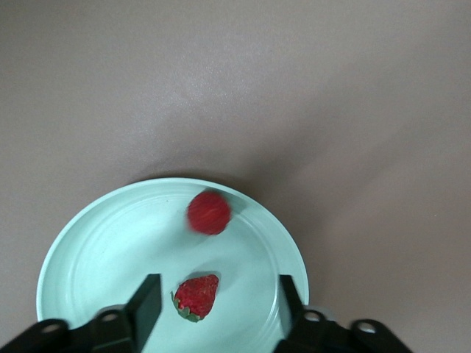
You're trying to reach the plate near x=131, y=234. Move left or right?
Left.
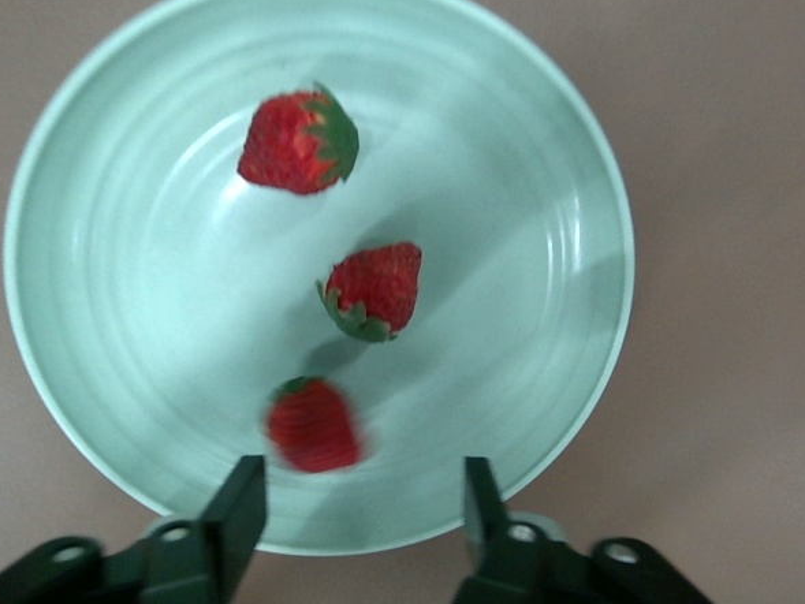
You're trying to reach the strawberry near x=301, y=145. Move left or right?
Left.
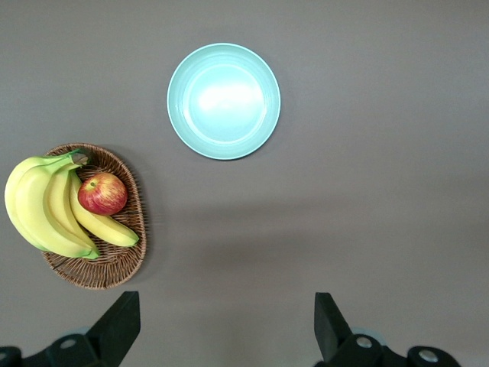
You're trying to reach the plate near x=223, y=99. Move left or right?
Left.
